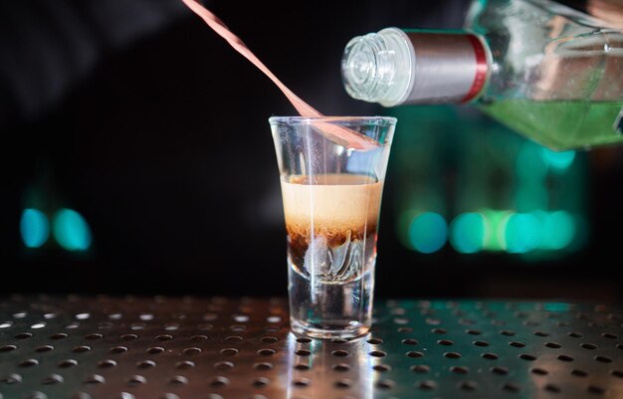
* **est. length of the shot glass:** 8.3 centimetres
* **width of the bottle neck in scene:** 2.7 centimetres
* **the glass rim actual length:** 4.8 centimetres
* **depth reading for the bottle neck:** 36.1 centimetres
